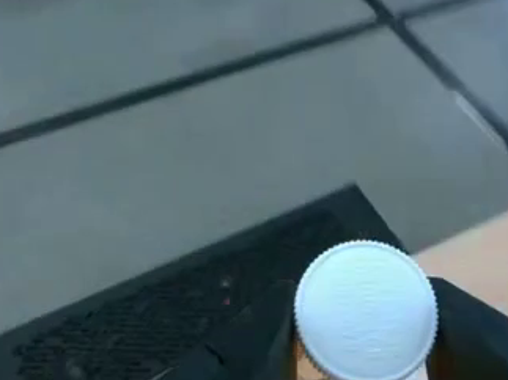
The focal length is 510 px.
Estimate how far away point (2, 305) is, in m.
1.320
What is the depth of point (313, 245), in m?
0.786
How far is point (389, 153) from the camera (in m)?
1.627
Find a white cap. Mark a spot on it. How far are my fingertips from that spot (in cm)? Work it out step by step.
Where the fingertips would meet: at (357, 304), depth ≈ 11.0 cm
White cap: at (365, 306), depth ≈ 8.9 cm
Forward = object depth − fingertip depth = 8.9 − 11.0 = -2.1 cm
Right of the fingertips ≈ 0.0 cm
Down from the fingertips ≈ -0.3 cm
Distance = √(forward² + right² + down²) = √((-2.1)² + 0.0² + (-0.3)²) = 2.1 cm
